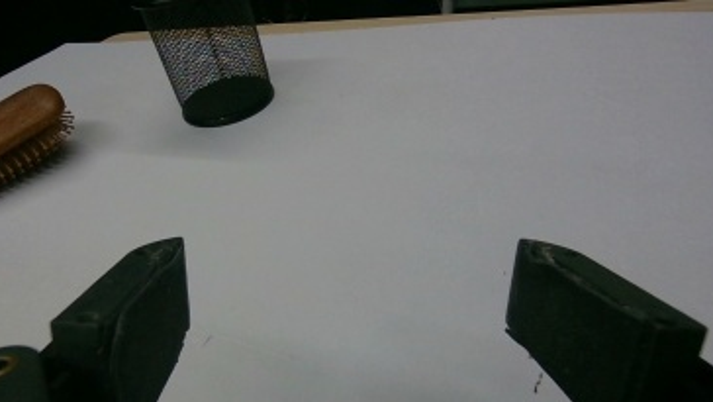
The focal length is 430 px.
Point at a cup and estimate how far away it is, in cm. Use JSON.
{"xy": [202, 30], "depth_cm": 29.9}
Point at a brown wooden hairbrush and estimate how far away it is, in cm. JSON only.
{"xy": [4, 142], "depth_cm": 31.7}
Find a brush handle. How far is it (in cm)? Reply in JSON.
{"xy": [18, 118], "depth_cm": 32.1}
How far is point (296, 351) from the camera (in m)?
0.182
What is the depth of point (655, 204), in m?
0.203
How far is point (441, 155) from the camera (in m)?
0.263
